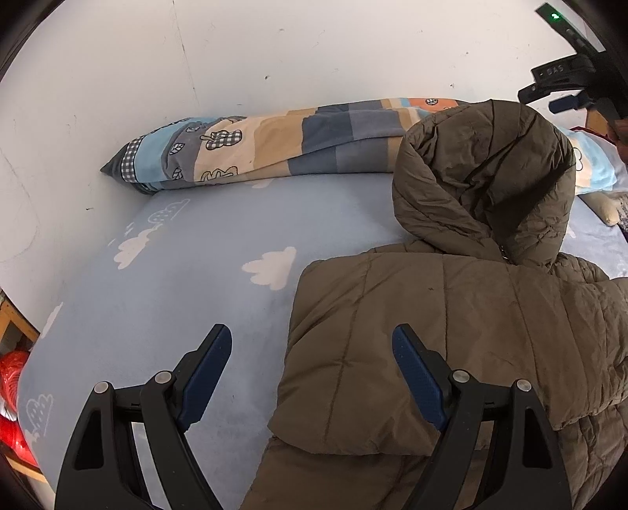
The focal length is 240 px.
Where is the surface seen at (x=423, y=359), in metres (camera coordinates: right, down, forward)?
(0.043, 0.038, 0.082)

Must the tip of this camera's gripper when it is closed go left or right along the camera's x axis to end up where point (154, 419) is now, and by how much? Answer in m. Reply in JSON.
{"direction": "left", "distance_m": 0.045}

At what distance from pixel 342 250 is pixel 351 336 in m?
0.186

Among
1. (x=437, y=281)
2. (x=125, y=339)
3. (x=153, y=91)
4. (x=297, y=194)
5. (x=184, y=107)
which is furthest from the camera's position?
(x=184, y=107)

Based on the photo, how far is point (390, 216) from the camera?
38.3 centimetres

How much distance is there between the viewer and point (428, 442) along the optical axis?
0.098 m

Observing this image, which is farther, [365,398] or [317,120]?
[317,120]

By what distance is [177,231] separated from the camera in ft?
1.520

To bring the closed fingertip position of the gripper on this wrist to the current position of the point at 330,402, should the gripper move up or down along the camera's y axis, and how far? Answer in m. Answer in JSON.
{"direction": "down", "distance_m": 0.055}

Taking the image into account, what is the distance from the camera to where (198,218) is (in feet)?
1.584

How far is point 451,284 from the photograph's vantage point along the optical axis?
0.174m

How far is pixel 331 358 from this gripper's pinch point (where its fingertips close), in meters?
0.046

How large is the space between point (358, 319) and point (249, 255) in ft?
0.770

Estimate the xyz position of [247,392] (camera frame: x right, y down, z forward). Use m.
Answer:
(-0.065, 0.129, 0.207)

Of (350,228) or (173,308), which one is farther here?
(350,228)

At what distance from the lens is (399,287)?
18.7 cm

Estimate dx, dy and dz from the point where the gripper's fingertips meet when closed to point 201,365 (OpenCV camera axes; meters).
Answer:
(-0.042, 0.004, -0.052)

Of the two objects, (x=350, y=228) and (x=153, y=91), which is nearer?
(x=350, y=228)

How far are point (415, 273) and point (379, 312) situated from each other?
5.0 centimetres

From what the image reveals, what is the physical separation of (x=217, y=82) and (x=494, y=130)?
106.2 centimetres

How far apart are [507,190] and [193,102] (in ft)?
3.951

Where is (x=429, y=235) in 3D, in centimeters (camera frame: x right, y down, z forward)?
(14.8, -3.3, 28.1)

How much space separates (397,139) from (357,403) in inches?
19.47

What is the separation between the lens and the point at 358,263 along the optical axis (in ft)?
0.737

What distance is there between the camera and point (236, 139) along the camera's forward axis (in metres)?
0.521

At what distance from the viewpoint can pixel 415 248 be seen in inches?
11.22

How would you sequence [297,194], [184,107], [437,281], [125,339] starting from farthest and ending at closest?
[184,107], [297,194], [125,339], [437,281]
